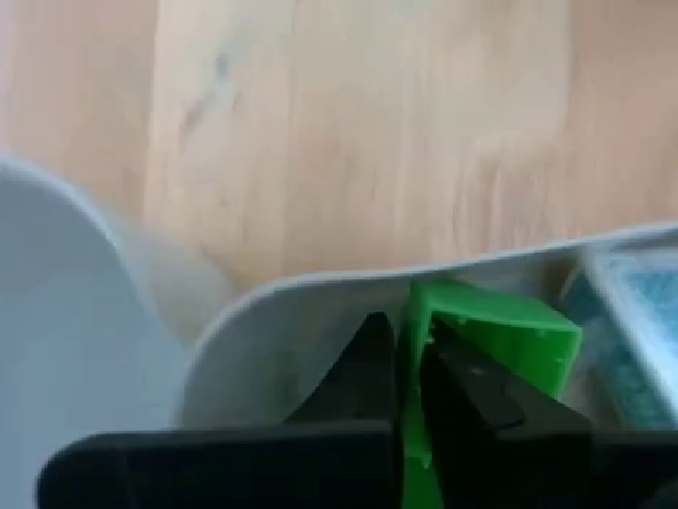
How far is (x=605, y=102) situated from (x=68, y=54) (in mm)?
175

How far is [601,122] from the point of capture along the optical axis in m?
0.141

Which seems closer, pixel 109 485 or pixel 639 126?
pixel 109 485

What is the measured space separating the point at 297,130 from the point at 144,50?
5.7 cm

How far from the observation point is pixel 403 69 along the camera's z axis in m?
0.146

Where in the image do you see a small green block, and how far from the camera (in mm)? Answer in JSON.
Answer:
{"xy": [495, 337], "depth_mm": 95}

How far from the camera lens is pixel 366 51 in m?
0.147

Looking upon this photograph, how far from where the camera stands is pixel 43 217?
14.7 cm

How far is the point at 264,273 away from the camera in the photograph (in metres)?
0.144

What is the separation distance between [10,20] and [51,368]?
113mm

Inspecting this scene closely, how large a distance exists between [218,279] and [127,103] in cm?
6.4

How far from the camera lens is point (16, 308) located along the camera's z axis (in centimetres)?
14.7

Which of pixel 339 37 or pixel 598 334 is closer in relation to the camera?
pixel 598 334

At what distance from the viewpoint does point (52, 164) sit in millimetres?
151

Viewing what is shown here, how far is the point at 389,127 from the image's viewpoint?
14.5 cm

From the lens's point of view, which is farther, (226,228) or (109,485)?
(226,228)

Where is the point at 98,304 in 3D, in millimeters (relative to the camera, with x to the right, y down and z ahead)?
(-75, 16, 146)

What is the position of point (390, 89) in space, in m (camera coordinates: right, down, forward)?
(0.017, -0.053, 0.146)
